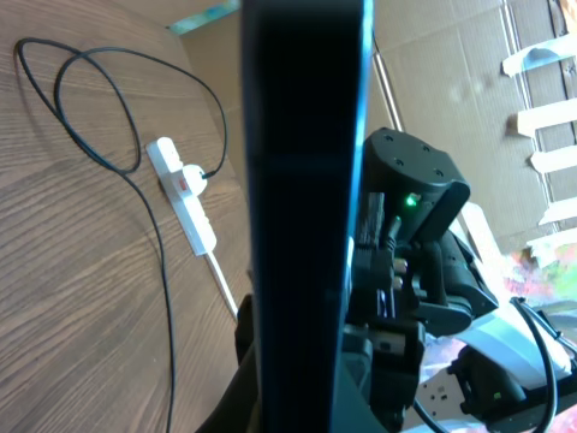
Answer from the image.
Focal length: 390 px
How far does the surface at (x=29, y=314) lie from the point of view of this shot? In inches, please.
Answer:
13.7 inches
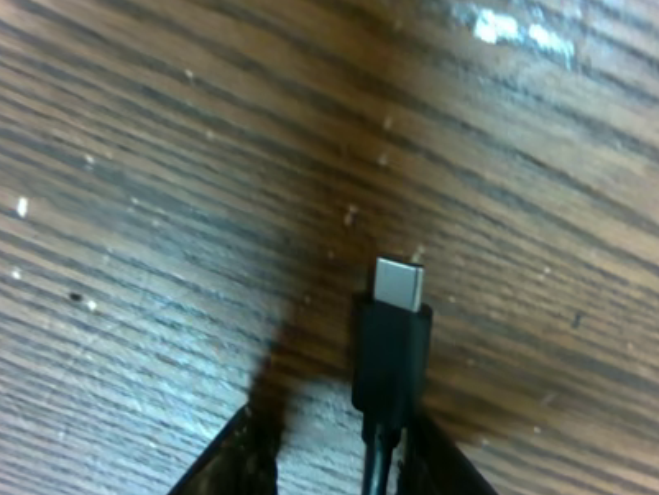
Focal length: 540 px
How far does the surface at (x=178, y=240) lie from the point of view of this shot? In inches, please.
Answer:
3.5 inches
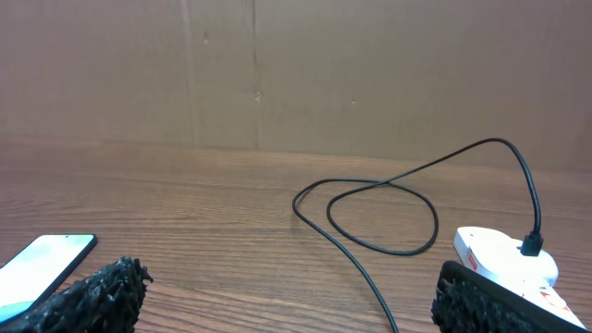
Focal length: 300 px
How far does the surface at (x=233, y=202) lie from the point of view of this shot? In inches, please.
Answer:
18.4 inches
